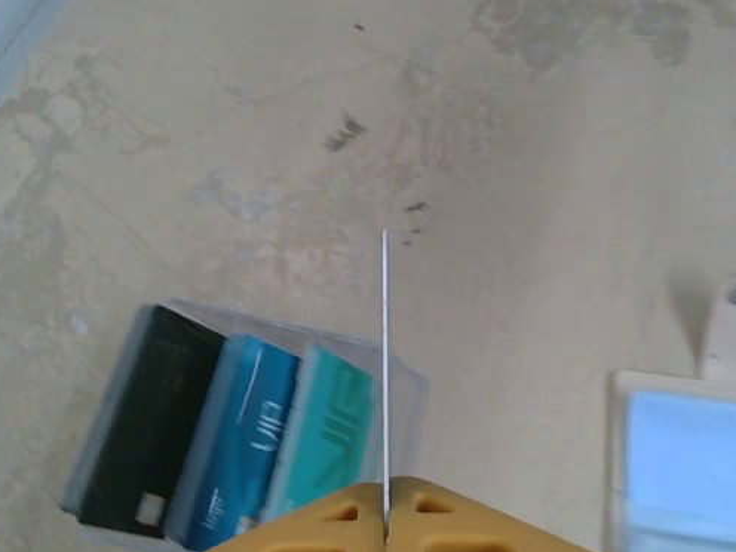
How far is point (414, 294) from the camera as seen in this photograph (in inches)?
12.61

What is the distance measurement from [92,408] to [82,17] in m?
0.330

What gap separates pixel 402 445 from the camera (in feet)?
0.927

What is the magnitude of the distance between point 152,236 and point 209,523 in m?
0.195

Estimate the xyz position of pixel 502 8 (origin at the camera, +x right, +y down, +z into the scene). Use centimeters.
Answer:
(9.7, -19.2, 41.7)

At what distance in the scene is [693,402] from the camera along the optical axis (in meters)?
0.270

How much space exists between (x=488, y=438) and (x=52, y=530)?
22.1cm

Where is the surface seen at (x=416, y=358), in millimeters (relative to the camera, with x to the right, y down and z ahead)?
(25, 43, 303)

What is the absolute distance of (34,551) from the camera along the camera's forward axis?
0.280 metres

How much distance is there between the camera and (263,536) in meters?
0.072

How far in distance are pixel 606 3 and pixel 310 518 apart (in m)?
0.436

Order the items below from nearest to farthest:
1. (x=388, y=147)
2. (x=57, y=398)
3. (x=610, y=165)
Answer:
1. (x=57, y=398)
2. (x=610, y=165)
3. (x=388, y=147)

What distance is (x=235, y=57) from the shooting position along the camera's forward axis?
1.396 ft

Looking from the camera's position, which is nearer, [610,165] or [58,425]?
[58,425]

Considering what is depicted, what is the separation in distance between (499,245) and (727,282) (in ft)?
0.377

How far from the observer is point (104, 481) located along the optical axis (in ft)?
0.719

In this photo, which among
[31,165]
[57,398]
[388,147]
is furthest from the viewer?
[31,165]

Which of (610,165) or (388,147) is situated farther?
(388,147)

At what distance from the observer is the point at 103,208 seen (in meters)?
0.375

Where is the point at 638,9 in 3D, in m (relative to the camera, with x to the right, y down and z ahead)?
(0.188, -0.185, 0.400)

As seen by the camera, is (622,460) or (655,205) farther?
(655,205)

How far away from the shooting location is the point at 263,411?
250mm

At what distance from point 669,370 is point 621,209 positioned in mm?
97
